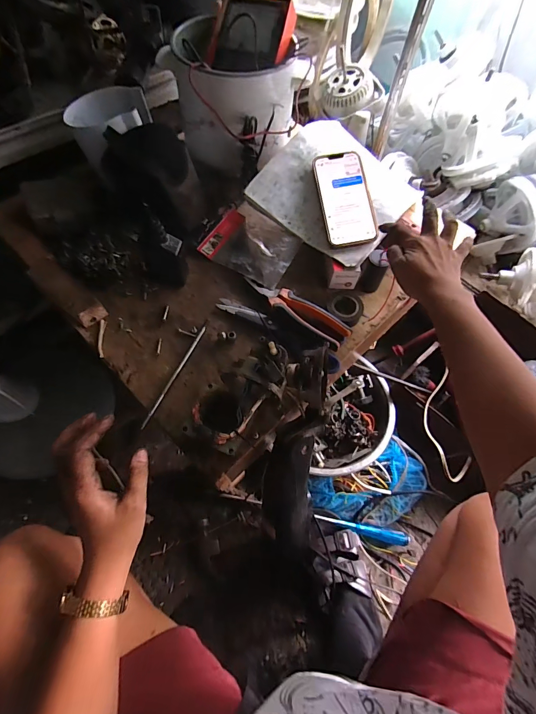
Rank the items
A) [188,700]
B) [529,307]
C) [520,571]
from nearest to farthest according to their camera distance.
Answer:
[520,571], [188,700], [529,307]

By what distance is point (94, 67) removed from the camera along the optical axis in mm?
645

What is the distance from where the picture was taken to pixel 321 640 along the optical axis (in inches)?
24.03

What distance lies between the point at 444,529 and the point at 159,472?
539 mm

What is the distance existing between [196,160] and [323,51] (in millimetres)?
439

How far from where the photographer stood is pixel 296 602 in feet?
2.051

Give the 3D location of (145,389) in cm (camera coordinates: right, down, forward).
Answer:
(-16.9, 4.6, 47.9)

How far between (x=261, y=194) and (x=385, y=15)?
2.528 feet

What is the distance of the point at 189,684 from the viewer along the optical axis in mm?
388

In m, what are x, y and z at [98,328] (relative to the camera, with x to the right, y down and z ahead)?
(-0.255, -0.043, 0.523)

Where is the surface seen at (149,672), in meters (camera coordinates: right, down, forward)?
(-0.132, 0.352, 0.387)

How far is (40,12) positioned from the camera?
59.5 centimetres

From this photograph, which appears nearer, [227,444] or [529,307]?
[227,444]

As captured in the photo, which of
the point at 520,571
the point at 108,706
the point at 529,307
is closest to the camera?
the point at 520,571

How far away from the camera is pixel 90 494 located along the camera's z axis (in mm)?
318

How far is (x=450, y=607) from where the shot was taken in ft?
1.324

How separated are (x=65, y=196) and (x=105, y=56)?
315mm

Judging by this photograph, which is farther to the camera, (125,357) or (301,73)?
(301,73)

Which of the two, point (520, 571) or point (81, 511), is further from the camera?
point (81, 511)

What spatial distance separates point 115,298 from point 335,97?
689 millimetres

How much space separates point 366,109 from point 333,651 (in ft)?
3.625

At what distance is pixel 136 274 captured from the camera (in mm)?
560

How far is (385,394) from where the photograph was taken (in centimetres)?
76.0
